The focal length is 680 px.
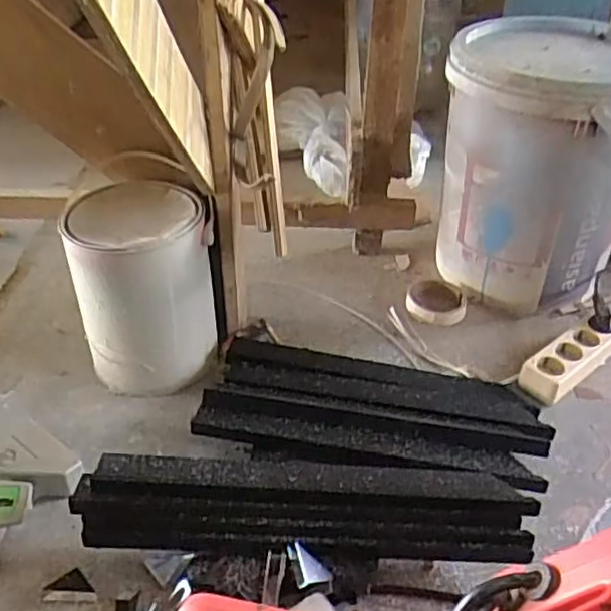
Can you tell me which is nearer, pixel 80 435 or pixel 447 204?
pixel 80 435

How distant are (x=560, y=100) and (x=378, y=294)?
0.391 metres

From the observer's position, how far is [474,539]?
0.678 meters

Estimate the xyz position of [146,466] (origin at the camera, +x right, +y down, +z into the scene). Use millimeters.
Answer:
(-164, 166, 707)

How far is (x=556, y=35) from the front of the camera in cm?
96.8

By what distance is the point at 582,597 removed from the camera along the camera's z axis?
32.4 centimetres

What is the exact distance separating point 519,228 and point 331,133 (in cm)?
55.5

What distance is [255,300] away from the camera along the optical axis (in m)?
1.057

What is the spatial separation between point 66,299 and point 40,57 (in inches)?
14.92

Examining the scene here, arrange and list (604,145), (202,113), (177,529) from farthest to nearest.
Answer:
(604,145) > (202,113) > (177,529)

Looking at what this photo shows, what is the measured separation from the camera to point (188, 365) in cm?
90.1

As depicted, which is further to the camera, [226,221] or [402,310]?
[402,310]

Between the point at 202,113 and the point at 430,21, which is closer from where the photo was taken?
the point at 202,113

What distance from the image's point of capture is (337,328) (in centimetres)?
100.9

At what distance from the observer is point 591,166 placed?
859mm

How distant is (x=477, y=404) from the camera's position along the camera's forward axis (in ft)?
2.765

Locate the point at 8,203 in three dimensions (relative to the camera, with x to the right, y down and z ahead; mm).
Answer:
(-481, -166, 1103)

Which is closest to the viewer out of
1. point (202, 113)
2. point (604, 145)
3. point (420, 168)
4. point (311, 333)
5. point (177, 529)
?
point (177, 529)

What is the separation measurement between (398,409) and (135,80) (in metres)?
0.483

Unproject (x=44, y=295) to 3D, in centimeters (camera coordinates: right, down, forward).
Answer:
(-41.3, -1.6, 107.8)

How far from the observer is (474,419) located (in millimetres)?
822

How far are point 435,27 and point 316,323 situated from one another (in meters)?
0.793

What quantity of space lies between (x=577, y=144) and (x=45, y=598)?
783 millimetres
